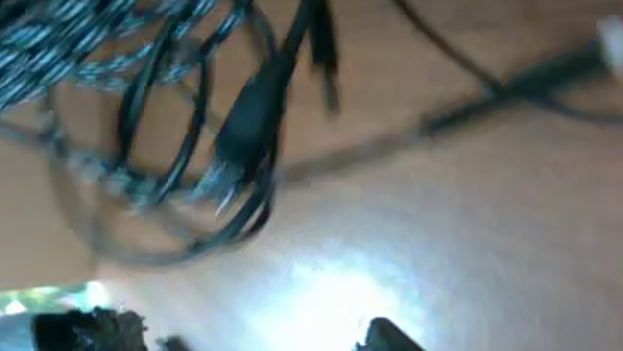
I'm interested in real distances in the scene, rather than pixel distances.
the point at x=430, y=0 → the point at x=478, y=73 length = 53 millimetres
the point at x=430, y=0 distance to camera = 269 millimetres
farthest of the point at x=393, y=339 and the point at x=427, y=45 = the point at x=427, y=45
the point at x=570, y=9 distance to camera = 216 millimetres
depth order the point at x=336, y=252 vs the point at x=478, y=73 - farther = the point at x=336, y=252
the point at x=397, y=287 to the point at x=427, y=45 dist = 138 millimetres
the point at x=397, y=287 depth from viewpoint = 287 millimetres
